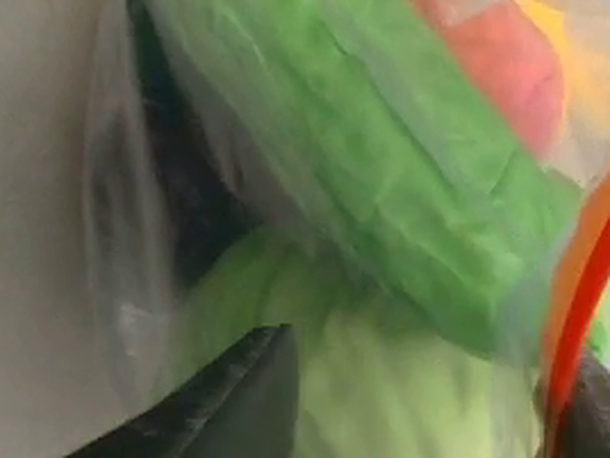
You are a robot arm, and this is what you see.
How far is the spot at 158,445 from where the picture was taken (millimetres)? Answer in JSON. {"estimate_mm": 100}
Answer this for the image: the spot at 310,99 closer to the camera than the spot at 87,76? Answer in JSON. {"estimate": true}
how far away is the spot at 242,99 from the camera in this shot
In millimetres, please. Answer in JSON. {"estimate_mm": 205}
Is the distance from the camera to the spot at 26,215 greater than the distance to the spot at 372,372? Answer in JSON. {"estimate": true}
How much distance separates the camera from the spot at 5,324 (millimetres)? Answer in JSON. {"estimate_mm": 323}
